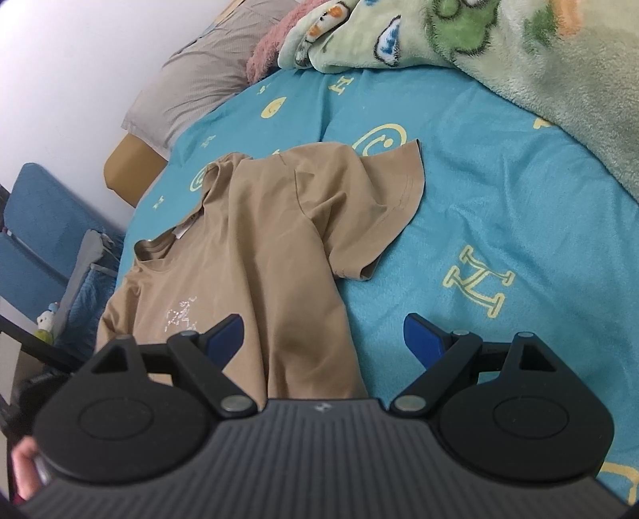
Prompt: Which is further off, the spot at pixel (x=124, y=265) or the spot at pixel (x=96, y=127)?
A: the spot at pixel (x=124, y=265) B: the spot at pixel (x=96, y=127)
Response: B

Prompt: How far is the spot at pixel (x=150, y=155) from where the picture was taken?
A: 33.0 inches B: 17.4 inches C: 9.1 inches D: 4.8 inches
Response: A

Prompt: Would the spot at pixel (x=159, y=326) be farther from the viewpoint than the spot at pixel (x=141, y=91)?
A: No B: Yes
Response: A

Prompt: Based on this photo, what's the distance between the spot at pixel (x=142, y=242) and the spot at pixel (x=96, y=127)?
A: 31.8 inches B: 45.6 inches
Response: A

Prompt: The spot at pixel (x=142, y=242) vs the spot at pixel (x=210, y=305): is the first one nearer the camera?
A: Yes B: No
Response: B

